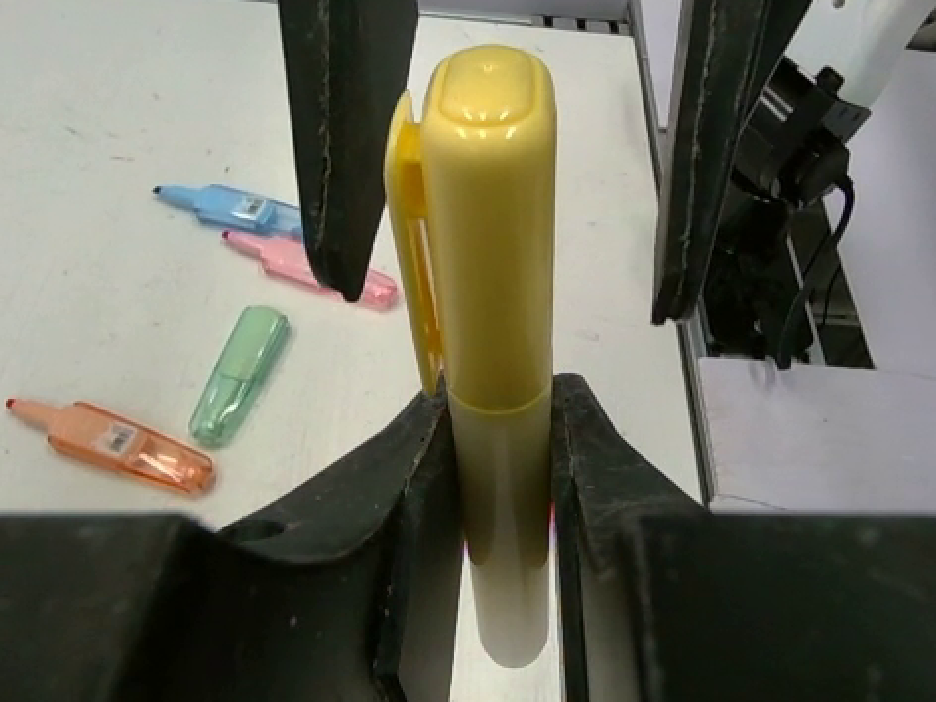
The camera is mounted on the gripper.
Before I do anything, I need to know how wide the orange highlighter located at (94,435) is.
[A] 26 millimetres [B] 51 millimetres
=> A
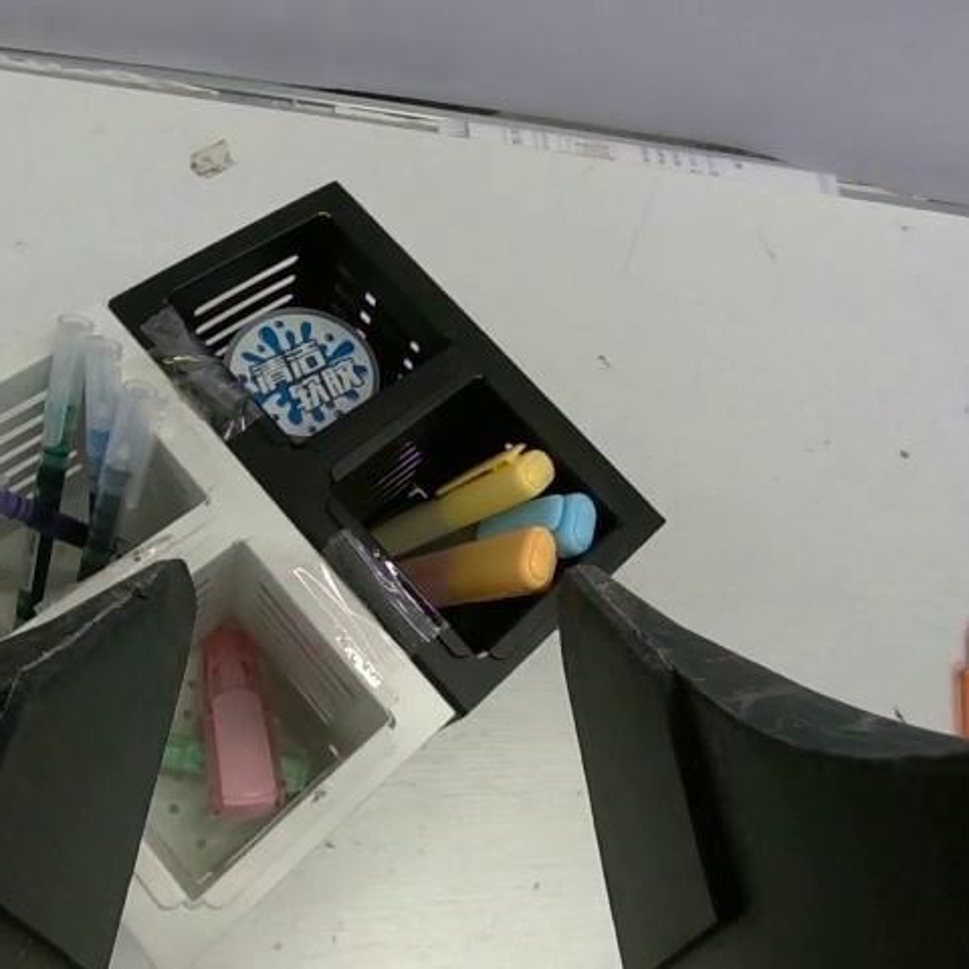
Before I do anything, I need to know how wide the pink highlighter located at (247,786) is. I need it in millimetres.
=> 24 millimetres
